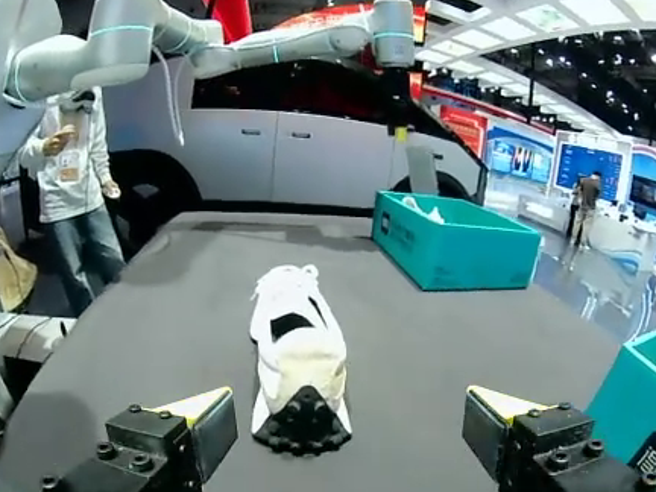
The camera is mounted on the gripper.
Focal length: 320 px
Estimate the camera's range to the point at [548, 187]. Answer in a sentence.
The point at [548, 187] sits 5827 mm from the camera.
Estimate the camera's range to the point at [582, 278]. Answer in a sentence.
The point at [582, 278] sits 3227 mm from the camera.
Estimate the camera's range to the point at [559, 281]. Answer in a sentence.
The point at [559, 281] sits 3077 mm from the camera.
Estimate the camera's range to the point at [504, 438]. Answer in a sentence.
The point at [504, 438] sits 65 mm from the camera.
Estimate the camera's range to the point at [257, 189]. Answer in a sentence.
The point at [257, 189] sits 2671 mm from the camera.
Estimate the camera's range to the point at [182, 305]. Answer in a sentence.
The point at [182, 305] sits 479 mm from the camera.
